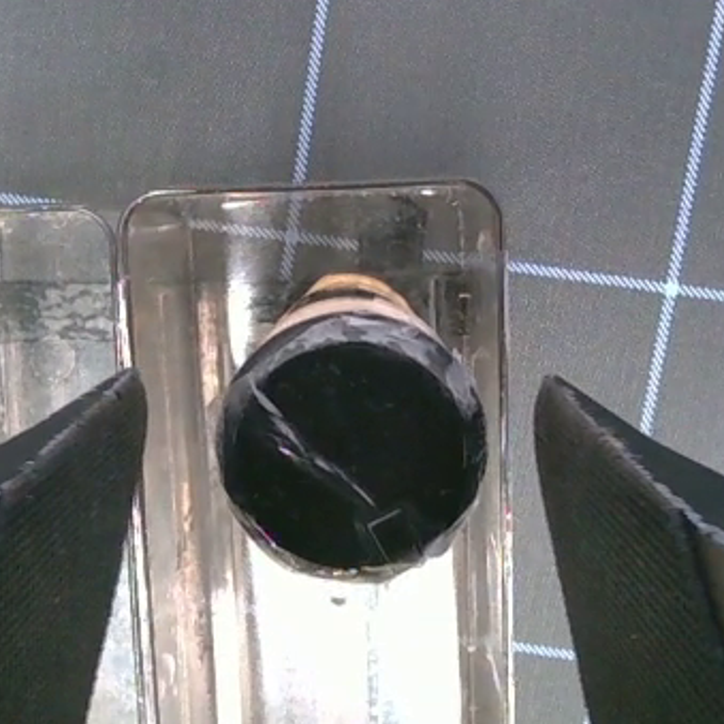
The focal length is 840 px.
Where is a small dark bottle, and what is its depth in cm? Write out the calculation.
Pixel: (353, 432)
Edge pixels: (269, 550), (438, 338)
Size in the image = √((438 − 269)² + (550 − 338)²) = 271 px
Real size ≈ 4.0 cm
Depth = focal length × real size / size in the image = 840 × 4.0 / 271 = 12.4 cm
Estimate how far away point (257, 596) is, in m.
0.24
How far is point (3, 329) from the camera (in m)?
0.23
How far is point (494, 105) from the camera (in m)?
0.22
